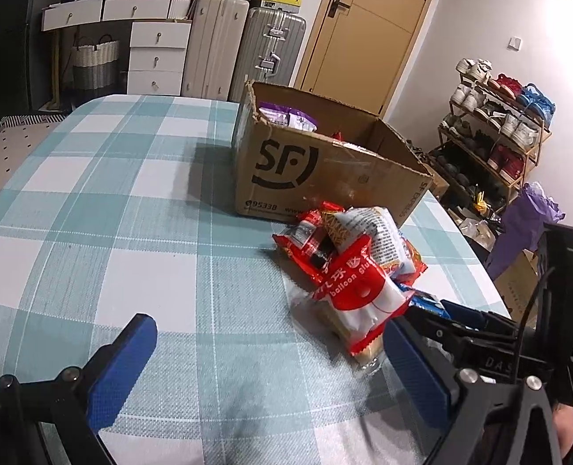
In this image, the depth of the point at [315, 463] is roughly 13.1 centimeters.
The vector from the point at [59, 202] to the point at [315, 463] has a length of 33.5 centimeters.
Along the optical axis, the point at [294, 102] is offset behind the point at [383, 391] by 15.7 centimeters.
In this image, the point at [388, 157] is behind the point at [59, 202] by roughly 12.6 centimeters.
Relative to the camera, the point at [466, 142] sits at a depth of 135.8 centimeters.
